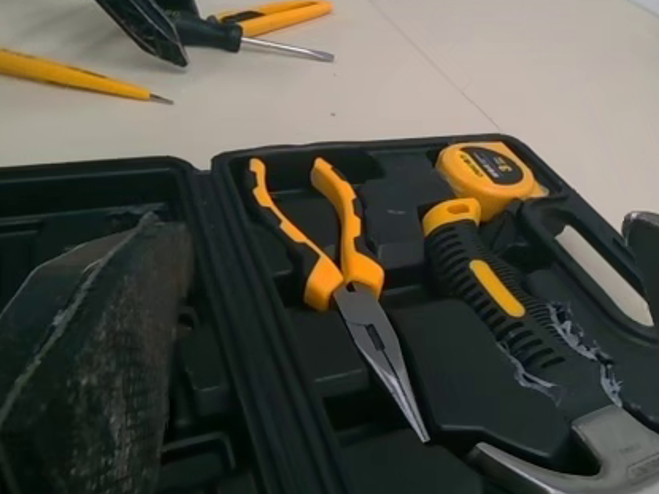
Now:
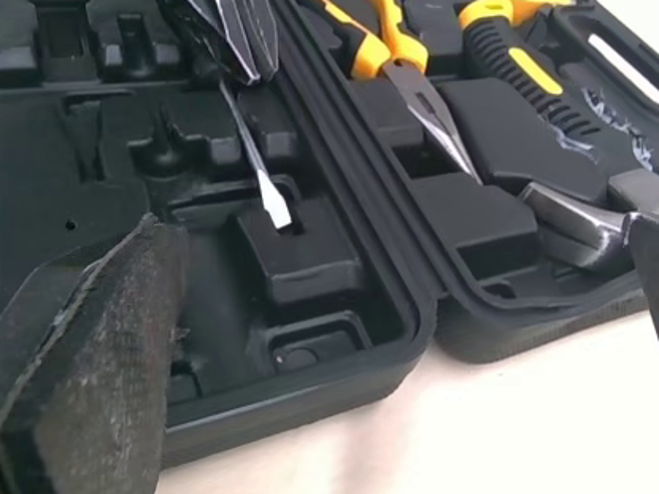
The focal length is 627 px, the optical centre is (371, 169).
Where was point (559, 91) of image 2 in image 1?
[521, 312]
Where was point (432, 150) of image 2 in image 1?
[378, 397]
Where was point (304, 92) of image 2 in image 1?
[242, 338]
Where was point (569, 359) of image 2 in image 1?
out of view
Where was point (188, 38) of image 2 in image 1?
hidden
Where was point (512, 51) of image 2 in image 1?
[473, 264]
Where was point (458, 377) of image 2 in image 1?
out of view
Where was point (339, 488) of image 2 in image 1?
out of view
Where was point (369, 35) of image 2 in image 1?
[322, 257]
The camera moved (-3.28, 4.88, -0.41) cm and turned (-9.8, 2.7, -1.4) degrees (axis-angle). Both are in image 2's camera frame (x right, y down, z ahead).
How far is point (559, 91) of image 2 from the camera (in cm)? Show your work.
In image 1: (521, 312)
Lens distortion: small
Without the rotation = (521, 312) rotated by (9.8, -2.7, 1.4) degrees = (485, 205)
Parallax in y = 205 - 91 = 114 px
Pixels from centre = 205 - 169 = 36 px
Depth = (focal length * move down - pixels from centre * move ahead) / parallax = (627 * 4.88 - 36 * (-0.41)) / 114 = (3059.76 - (-14.76)) / 114 = 3074.52 / 114 = 27.0 cm
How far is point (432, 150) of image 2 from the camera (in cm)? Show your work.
In image 1: (378, 397)
Lens distortion: small
Without the rotation = (378, 397) rotated by (9.8, -2.7, 1.4) degrees = (345, 281)
Parallax in y = 281 - 150 = 131 px
Pixels from centre = 281 - 169 = 112 px
Depth = (focal length * move down - pixels from centre * move ahead) / parallax = (627 * 4.88 - 112 * (-0.41)) / 131 = (3059.76 - (-45.92)) / 131 = 3105.68 / 131 = 23.7 cm
